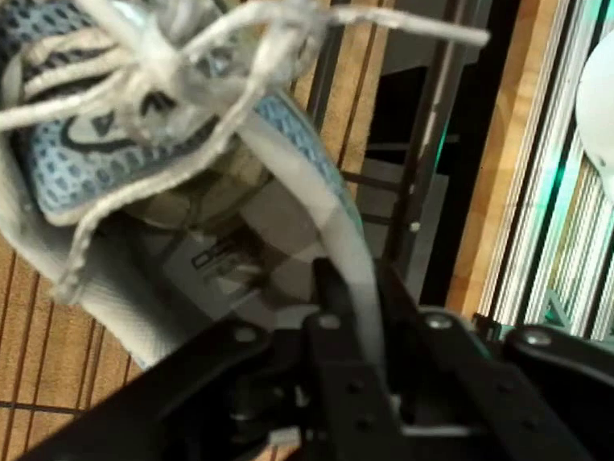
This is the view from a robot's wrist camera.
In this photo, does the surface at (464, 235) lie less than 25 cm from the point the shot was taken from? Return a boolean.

false

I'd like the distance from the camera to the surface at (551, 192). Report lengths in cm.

59.2

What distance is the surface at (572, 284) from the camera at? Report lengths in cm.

60.9

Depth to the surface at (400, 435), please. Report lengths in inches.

3.5

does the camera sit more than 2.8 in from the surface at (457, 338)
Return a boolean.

true

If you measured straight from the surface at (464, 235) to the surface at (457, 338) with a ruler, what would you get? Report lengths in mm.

509

